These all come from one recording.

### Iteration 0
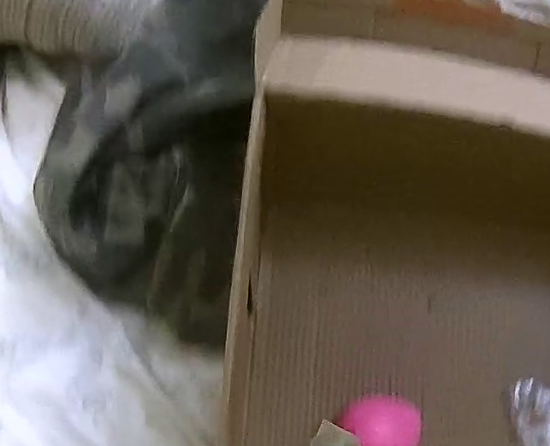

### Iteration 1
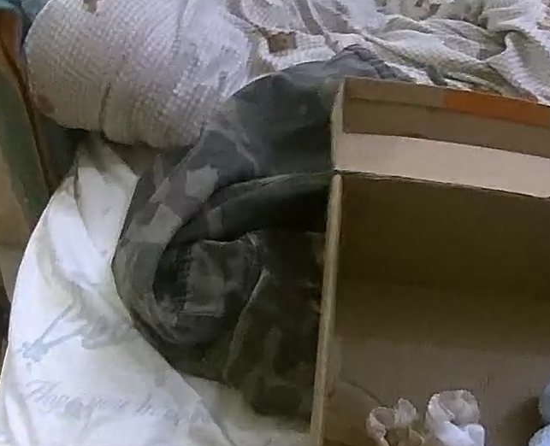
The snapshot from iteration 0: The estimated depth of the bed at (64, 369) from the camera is 29.2 centimetres.
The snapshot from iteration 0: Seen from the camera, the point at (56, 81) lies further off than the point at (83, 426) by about 20.4 centimetres.
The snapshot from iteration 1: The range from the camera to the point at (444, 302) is 35.2 centimetres.
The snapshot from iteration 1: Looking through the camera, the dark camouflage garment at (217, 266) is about 35.2 centimetres away.
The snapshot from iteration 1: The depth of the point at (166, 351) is 34.1 centimetres.
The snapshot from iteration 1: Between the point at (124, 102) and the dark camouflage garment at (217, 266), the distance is 22.9 centimetres.
